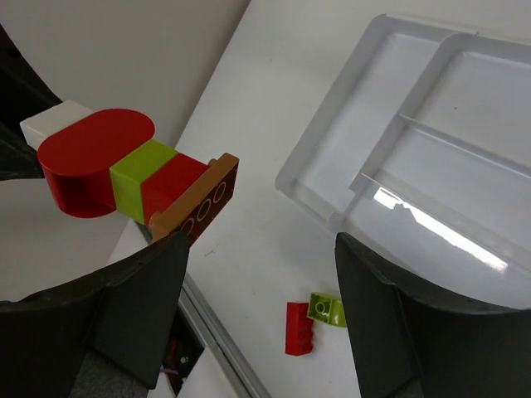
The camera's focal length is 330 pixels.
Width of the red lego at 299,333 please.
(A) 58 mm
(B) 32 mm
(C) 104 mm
B
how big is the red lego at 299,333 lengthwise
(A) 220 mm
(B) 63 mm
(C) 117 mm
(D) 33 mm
B
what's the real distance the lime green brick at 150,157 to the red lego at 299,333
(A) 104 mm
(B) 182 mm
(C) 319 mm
C
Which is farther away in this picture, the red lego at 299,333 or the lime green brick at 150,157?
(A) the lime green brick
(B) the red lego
B
